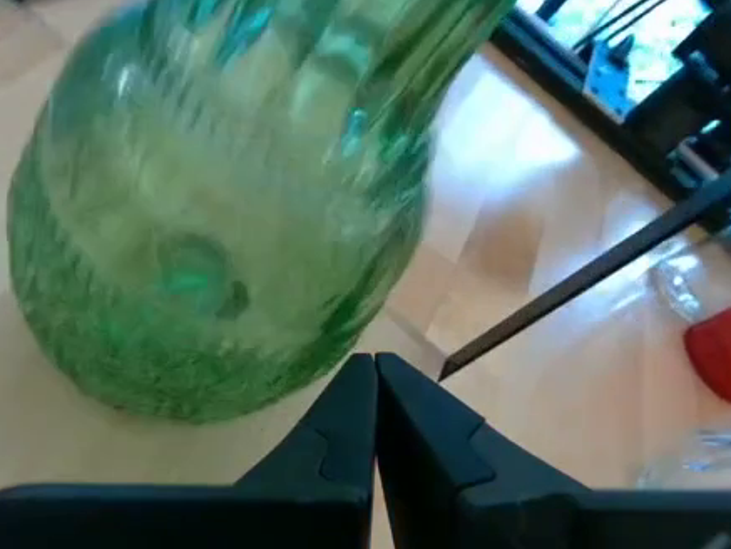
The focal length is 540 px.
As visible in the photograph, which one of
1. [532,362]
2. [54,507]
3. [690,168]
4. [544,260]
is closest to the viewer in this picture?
[54,507]

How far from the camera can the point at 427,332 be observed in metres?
0.265

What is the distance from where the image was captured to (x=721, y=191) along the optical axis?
0.409 feet

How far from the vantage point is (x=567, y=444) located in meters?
0.276

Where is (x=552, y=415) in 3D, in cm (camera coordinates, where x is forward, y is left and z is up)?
(28.1, -9.4, -7.2)

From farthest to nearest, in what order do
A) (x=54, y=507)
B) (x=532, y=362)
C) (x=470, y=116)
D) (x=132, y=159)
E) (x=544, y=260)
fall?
(x=470, y=116), (x=544, y=260), (x=532, y=362), (x=132, y=159), (x=54, y=507)

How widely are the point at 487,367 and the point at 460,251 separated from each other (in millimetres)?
73

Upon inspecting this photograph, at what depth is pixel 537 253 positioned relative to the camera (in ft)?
1.192

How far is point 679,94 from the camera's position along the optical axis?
1.682ft

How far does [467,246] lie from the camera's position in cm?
32.5

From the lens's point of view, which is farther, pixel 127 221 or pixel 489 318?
pixel 489 318

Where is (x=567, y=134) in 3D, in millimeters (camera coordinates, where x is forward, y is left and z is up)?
(506, -182, 126)

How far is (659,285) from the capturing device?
17.13 inches

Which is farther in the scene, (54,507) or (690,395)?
(690,395)

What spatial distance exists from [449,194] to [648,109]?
0.303m

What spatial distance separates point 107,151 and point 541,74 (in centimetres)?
52.1

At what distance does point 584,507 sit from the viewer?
0.037m

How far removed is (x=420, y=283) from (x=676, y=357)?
218mm

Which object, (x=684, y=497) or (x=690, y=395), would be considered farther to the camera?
(x=690, y=395)

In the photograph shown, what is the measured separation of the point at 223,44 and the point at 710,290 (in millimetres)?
492

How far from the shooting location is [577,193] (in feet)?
1.470

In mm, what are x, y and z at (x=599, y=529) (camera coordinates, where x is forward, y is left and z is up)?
(36, -15, -17)

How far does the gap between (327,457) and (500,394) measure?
221mm
